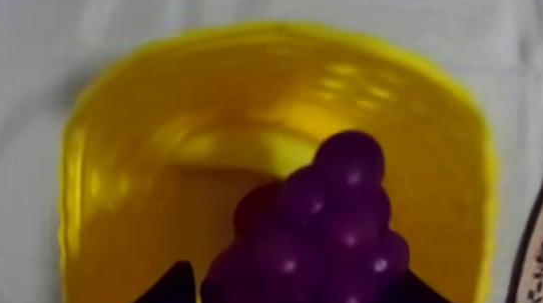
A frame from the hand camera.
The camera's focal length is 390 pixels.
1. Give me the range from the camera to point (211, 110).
around 0.237 m
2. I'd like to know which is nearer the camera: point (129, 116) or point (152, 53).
point (152, 53)
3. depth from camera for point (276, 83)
around 0.214 m
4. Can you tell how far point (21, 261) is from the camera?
around 0.295 m
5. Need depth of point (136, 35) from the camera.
around 0.284 m
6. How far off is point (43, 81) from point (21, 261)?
around 0.167 m
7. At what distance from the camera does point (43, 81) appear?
around 0.295 m
